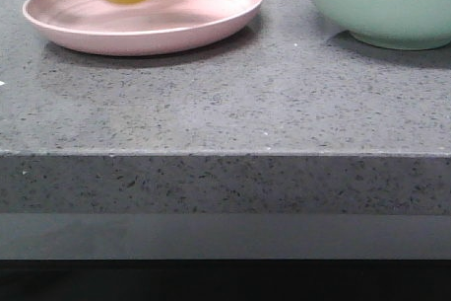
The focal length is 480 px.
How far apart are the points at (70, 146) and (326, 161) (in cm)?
13.4
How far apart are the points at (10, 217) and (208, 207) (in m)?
0.12
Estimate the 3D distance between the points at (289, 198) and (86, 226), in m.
0.13
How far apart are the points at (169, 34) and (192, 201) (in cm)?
12.6
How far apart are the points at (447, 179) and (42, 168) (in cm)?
21.3
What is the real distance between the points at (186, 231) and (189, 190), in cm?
4.9
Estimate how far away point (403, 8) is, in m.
0.32
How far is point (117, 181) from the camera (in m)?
0.26
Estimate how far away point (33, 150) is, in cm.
25.2
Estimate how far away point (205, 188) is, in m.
0.26
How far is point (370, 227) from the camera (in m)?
0.29
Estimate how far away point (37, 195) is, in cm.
26.1
